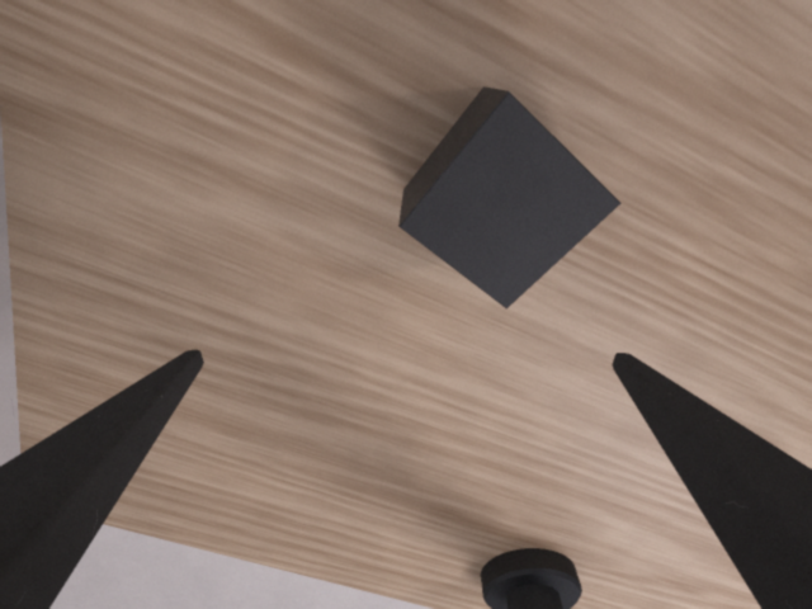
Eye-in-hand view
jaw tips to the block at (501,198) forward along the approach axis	66mm
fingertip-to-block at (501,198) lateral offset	Right by 34mm
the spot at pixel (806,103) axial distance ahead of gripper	121mm
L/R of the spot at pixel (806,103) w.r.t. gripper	Right
